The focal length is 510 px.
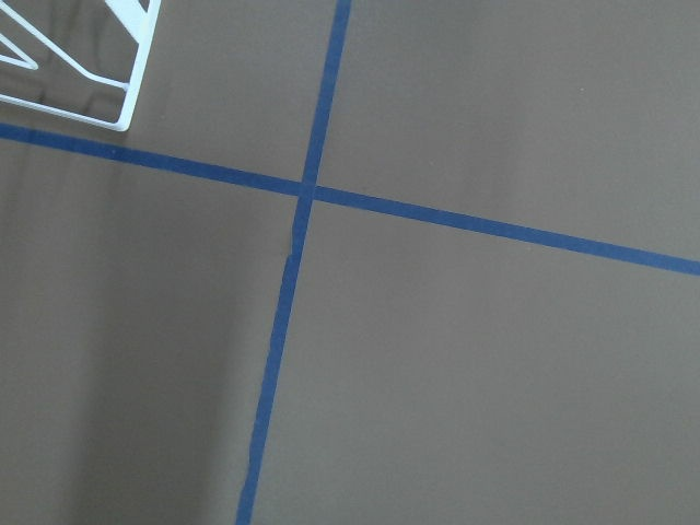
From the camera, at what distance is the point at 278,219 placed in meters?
0.34

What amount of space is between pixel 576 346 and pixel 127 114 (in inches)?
13.42

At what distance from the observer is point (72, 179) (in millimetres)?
329

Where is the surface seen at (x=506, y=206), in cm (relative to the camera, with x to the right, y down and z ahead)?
(10.7, -3.8, 34.9)

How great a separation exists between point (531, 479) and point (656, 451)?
0.09m

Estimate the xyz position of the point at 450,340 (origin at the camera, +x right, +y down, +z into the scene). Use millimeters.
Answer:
(68, 55, 346)

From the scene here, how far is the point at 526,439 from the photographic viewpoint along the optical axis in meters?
0.35

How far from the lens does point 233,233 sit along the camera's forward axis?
0.34 metres

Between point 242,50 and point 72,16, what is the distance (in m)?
0.11

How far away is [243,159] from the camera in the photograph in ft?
1.10

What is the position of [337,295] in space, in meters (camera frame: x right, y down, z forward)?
(-0.009, 0.024, 0.341)

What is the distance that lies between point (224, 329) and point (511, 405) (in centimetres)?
20.2

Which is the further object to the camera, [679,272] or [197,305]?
[679,272]

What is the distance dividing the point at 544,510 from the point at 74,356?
1.096 feet

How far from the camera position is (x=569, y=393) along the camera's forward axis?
35.2 cm

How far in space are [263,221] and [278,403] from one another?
0.12 m

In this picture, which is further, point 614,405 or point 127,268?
point 614,405

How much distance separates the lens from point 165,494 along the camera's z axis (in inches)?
13.13

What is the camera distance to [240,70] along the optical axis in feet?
1.10

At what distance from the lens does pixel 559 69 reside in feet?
1.15
